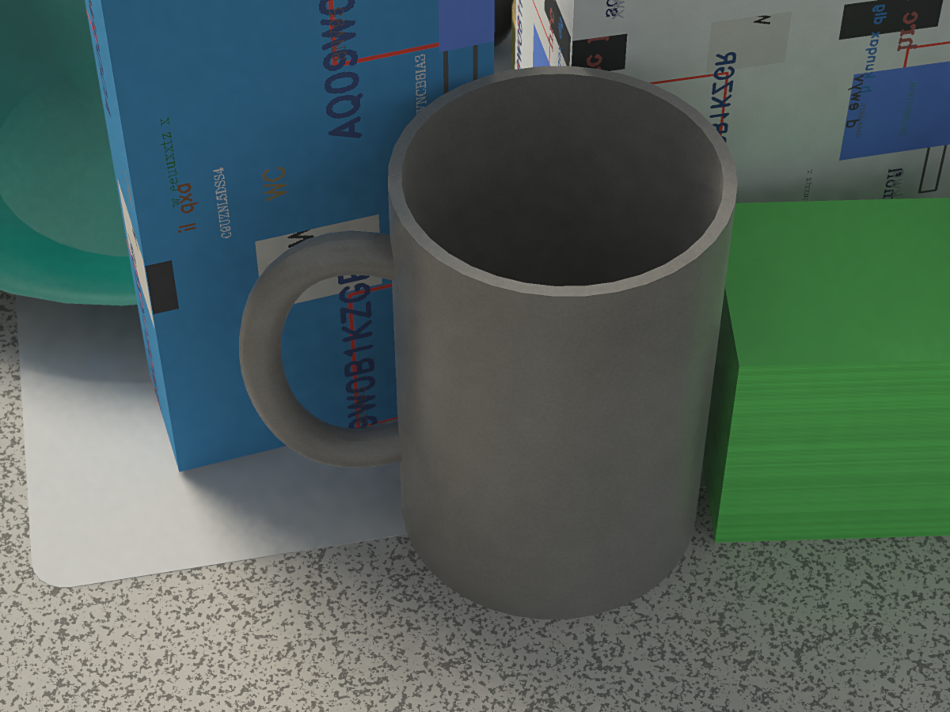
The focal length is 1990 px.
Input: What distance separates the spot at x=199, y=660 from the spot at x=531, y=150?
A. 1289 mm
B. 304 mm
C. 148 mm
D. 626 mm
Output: C
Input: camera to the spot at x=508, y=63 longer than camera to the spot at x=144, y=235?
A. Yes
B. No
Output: A
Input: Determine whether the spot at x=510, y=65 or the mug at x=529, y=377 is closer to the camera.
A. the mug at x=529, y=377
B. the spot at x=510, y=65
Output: A
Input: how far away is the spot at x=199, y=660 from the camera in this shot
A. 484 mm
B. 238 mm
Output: A
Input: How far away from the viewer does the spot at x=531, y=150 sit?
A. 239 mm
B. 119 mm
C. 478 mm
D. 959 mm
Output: C
